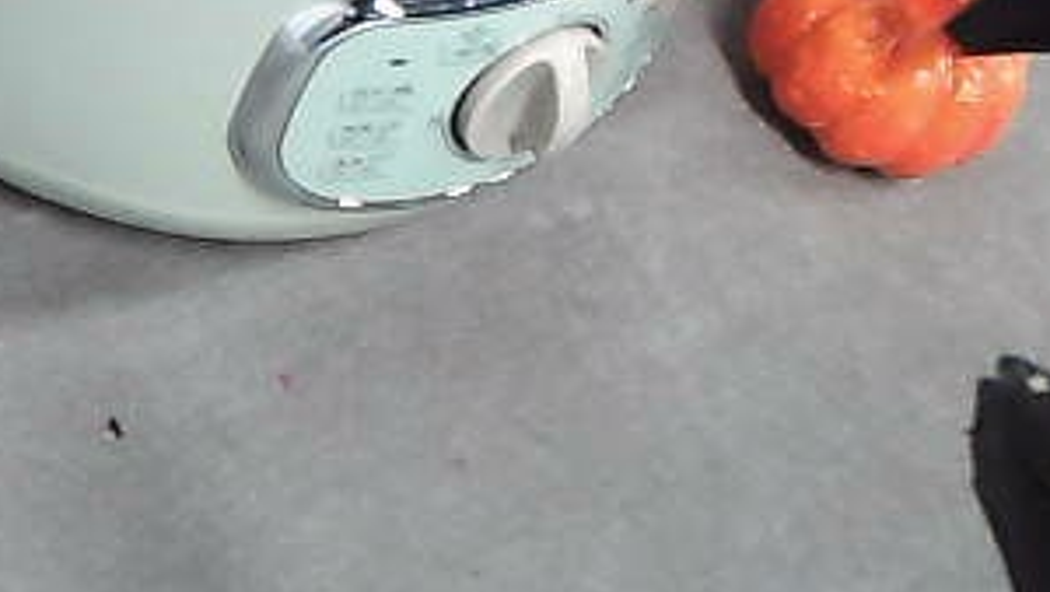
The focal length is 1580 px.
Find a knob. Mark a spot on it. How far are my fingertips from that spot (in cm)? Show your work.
Where the fingertips would meet: at (448, 417), depth ≈ 13.3 cm
Knob: at (530, 103), depth ≈ 35.1 cm
Forward = object depth - fingertip depth = 35.1 - 13.3 = 21.8 cm
Right of the fingertips ≈ 1.8 cm
Down from the fingertips ≈ -2.5 cm
Total distance = sqrt(forward^2 + right^2 + down^2) = sqrt(21.8^2 + 1.8^2 + (-2.5)^2) = 22.0 cm
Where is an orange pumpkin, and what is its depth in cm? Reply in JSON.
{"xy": [855, 50], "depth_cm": 46.7}
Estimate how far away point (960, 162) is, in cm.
50.8
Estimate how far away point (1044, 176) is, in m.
0.52
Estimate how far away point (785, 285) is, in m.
0.46
